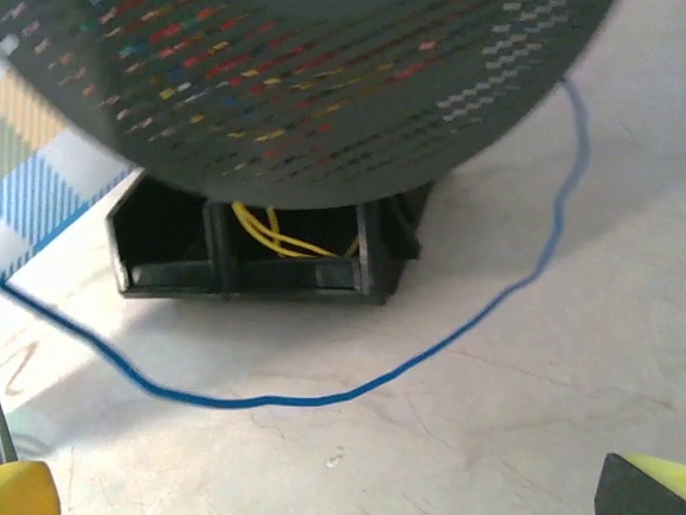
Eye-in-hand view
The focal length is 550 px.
Please verify whether the lens is less than 10 centimetres from the table located at (338,501). True or false? -> false
Please verify whether the lens is less than 8.2 centimetres from point (181,184). True or false? -> false
Please verify whether the lens is less than 70 centimetres from point (320,325). True or false? -> true
